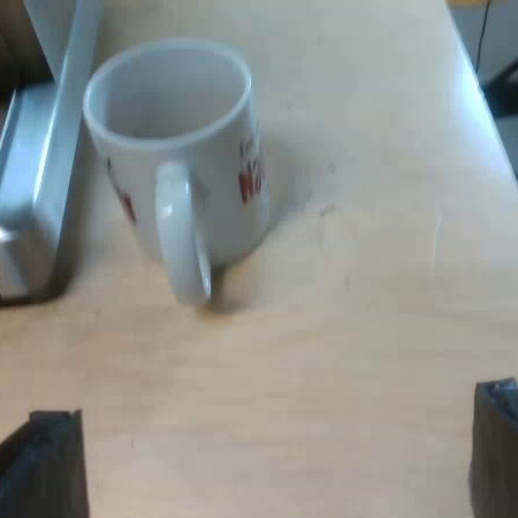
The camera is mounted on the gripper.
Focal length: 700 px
Input: 0.1 metres wide hole, the mug pass or not
(yes/no)
Output: Yes
Input: How far is the mug from me, looking through this camera in metres? No need to be exact.
Output: 0.32 metres
Input: From the image, estimate how long the mug really is. Answer in metres. No need to be exact.
Output: 0.12 metres
Input: If you measured straight from the table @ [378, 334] to the mug @ [188, 161] with a ruler, what would you get in metres? No need to be exact.
Output: 0.13 metres
